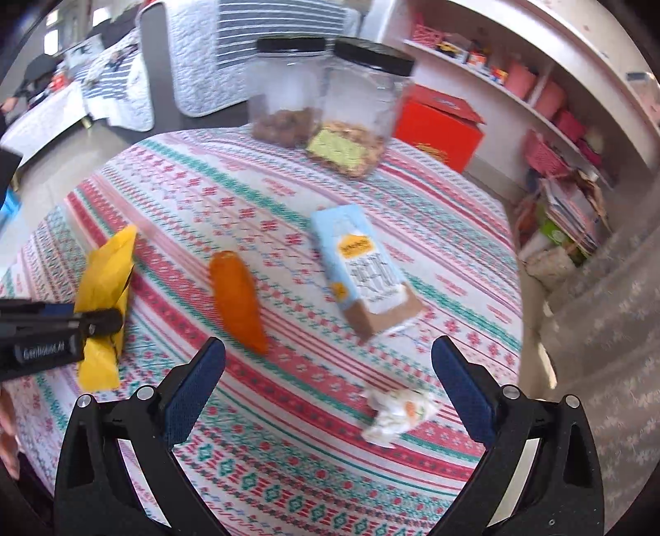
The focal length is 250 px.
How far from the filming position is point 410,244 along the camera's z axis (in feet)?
0.855

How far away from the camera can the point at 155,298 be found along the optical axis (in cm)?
17.5

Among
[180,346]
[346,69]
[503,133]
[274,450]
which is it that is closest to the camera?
[274,450]

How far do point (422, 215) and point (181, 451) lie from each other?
337mm

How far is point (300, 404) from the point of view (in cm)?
16.0

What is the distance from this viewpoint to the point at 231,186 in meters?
0.257

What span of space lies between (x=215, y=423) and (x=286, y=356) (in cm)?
7.4

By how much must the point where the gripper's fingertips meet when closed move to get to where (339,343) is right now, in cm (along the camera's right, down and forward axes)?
(0.5, 2.1, 6.2)

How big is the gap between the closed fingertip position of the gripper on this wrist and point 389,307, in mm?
65

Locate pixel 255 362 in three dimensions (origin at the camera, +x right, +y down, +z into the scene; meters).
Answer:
(-0.054, 0.067, 0.170)

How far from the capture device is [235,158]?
0.286m

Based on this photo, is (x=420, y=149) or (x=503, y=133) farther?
(x=503, y=133)

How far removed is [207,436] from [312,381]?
0.088m

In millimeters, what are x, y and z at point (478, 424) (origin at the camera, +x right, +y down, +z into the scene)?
(49, 51, 62)

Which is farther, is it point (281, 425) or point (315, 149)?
point (315, 149)

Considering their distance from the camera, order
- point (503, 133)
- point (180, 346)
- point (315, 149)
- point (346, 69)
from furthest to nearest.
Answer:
point (503, 133) > point (315, 149) > point (346, 69) > point (180, 346)

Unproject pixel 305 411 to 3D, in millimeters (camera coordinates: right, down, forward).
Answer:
(-18, 99, 157)

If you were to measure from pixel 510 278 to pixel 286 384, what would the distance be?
0.289 metres

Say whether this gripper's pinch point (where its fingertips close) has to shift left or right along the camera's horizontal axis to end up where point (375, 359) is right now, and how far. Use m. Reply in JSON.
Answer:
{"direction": "right", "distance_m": 0.034}

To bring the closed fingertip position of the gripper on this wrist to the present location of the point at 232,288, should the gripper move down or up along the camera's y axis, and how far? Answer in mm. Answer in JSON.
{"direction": "up", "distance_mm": 23}

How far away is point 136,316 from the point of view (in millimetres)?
162

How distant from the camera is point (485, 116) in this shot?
29.48 inches

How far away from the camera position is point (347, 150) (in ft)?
0.939

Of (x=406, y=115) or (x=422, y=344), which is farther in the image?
(x=406, y=115)

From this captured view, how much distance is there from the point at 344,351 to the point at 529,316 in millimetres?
722

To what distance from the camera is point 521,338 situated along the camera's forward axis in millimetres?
227

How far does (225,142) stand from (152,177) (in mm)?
120
